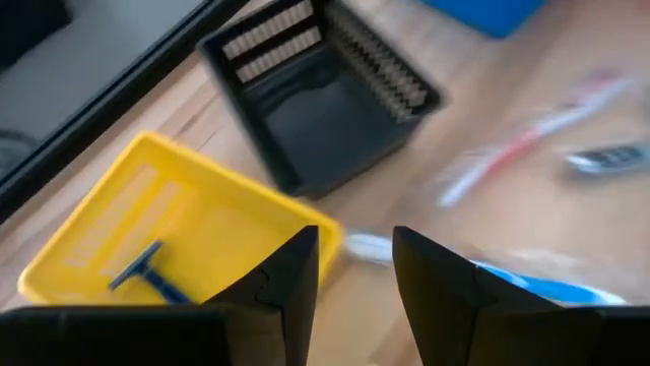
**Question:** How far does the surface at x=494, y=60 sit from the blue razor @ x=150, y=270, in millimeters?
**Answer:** 304

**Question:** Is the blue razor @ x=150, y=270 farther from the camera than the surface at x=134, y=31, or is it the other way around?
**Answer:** surface at x=134, y=31

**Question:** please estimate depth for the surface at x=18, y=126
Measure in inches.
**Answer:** 62.1

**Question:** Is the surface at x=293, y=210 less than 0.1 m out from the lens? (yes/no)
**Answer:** no

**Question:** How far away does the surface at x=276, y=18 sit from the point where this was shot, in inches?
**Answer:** 10.2

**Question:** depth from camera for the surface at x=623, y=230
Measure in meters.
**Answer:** 0.199

